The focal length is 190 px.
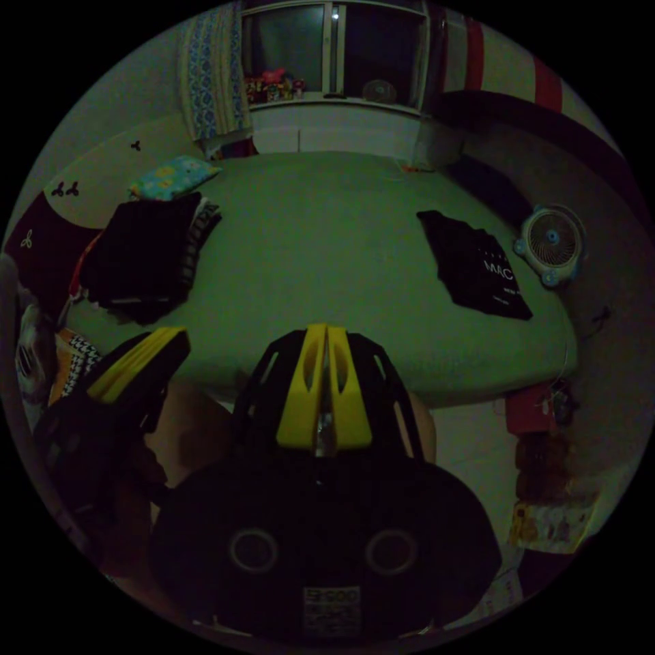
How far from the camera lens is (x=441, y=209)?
89.6 centimetres

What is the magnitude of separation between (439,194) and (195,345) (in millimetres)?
1702

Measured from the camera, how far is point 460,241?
26.22 inches

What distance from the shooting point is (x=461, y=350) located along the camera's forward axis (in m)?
0.51

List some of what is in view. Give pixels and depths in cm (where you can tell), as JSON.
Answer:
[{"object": "black short sleeve shirt", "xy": [475, 265], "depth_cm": 61.4}, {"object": "small fan", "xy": [552, 243]}, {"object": "green bed", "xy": [320, 232], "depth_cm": 71.0}]

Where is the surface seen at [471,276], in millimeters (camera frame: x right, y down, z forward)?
(519, -210, 581)

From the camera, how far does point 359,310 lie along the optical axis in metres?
0.56

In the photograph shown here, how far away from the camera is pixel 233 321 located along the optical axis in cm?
54.0

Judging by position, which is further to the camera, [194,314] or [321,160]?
[321,160]

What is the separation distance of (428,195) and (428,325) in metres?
1.08

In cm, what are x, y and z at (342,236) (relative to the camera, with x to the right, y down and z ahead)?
(4.4, -37.9, 69.7)

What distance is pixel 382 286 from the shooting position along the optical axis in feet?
1.94

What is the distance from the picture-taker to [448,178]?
135.9 centimetres

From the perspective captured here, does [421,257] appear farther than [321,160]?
No

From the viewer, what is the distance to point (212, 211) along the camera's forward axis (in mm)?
715

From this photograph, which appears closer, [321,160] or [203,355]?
[203,355]

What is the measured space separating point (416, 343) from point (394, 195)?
3.069 feet
